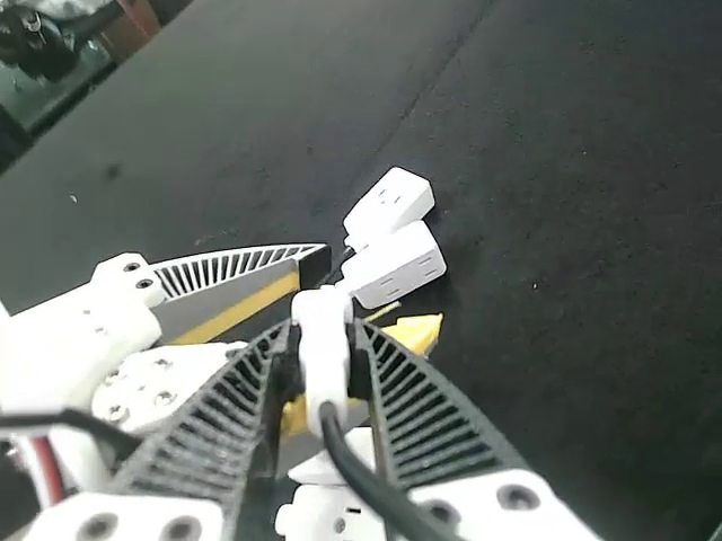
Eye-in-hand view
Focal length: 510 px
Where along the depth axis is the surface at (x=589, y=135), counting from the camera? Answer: 286mm
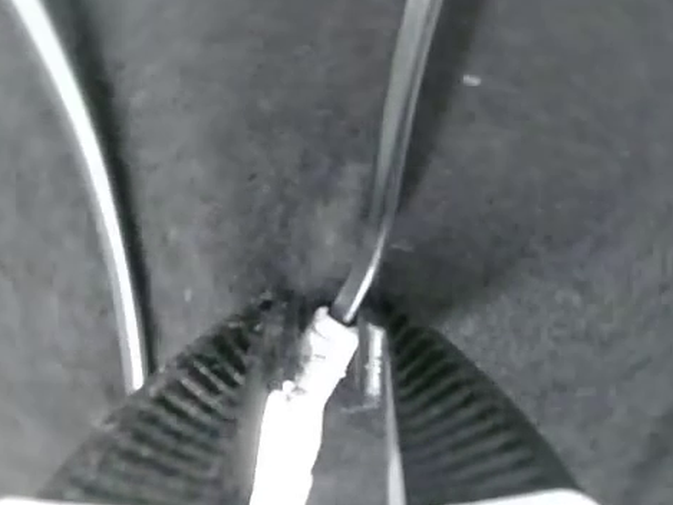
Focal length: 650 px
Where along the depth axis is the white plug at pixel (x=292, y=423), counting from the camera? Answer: 125mm
